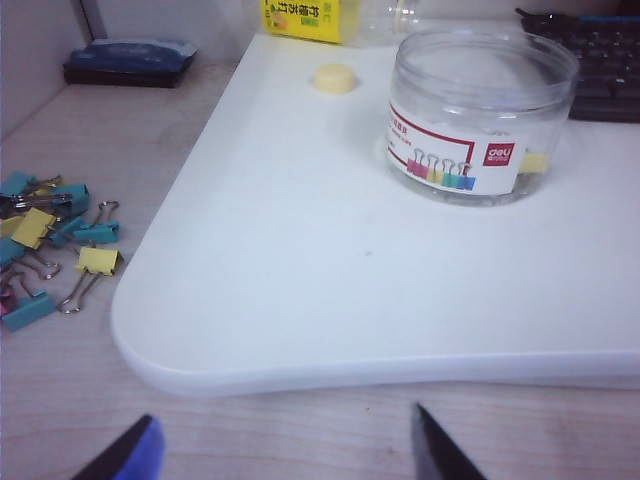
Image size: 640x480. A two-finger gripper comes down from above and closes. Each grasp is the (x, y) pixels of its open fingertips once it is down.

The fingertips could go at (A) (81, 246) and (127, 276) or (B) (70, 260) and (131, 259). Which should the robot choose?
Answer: B

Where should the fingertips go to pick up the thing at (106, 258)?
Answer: [[65, 259], [136, 262]]

